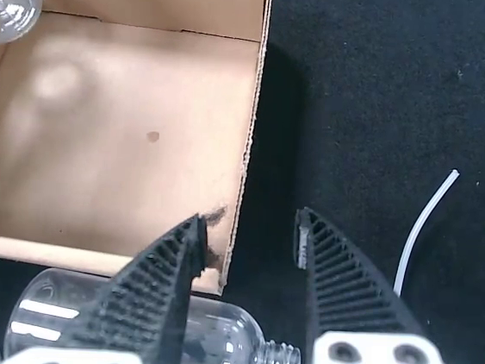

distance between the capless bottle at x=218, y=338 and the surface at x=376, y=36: 19.0 centimeters.
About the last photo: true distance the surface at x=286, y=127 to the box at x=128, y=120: 8.6 centimeters.
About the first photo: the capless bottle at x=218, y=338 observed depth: 16.1 centimeters.
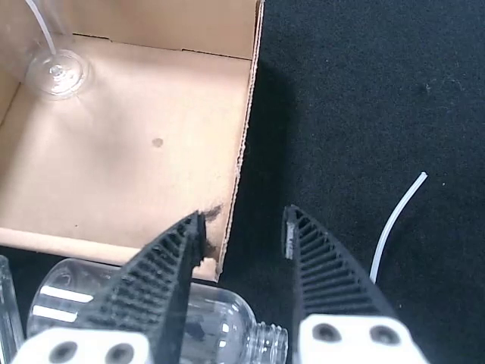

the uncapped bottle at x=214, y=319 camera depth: 16.0 centimeters.
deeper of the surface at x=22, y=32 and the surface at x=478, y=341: The surface at x=22, y=32.
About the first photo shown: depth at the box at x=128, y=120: 21.4 centimeters.
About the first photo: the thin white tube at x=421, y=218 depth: 19.7 centimeters.
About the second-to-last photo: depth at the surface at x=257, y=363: 15.2 centimeters.
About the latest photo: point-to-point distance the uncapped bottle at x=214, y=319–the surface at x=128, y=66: 16.7 centimeters.
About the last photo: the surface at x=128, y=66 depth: 22.9 centimeters.
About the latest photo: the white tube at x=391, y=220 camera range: 19.6 centimeters.
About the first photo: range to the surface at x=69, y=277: 16.1 centimeters.
